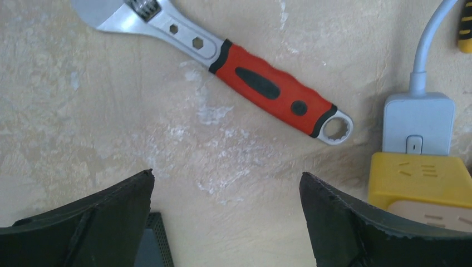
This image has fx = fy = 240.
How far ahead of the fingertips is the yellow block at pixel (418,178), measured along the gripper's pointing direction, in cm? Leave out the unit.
0.5
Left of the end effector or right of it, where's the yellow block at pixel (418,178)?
right
